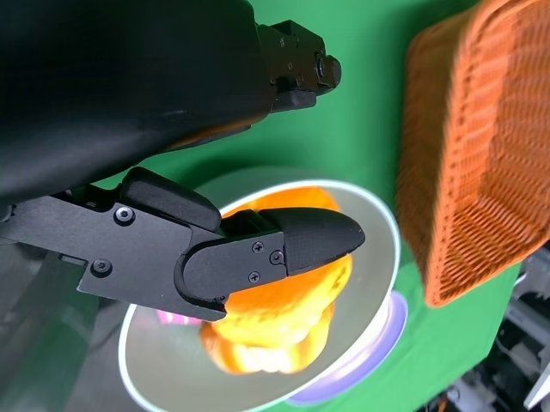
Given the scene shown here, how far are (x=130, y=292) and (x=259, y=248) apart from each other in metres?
0.04

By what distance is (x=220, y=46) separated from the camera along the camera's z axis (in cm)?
8.8

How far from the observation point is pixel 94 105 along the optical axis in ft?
0.21

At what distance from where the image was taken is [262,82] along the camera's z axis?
0.10m

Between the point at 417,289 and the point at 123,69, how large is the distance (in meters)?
0.48

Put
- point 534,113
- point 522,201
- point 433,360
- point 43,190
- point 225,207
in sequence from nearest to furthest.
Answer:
1. point 43,190
2. point 225,207
3. point 534,113
4. point 522,201
5. point 433,360

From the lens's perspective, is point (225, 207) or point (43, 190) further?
point (225, 207)

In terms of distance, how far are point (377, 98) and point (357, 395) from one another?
1.641 ft

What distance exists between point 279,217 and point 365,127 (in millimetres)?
196

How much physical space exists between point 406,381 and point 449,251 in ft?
1.26

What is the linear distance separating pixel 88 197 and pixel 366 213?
17.5 cm

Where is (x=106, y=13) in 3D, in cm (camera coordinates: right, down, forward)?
(-3.5, -3.9, 6.7)

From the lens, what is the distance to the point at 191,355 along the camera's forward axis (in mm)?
263

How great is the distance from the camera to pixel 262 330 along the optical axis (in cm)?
17.2

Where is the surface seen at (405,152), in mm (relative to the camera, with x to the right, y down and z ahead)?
(119, -52, 319)

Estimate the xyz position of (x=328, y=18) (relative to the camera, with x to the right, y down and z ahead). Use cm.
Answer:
(3.4, -13.3, 23.5)

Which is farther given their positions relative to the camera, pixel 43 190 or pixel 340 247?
pixel 340 247

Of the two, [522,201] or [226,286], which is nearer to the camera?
[226,286]

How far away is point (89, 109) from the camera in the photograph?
0.06 meters

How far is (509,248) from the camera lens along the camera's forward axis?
0.38m

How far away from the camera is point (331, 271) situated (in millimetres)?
181

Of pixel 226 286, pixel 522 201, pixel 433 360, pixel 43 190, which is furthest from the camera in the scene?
pixel 433 360

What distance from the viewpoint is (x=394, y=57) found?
0.900ft
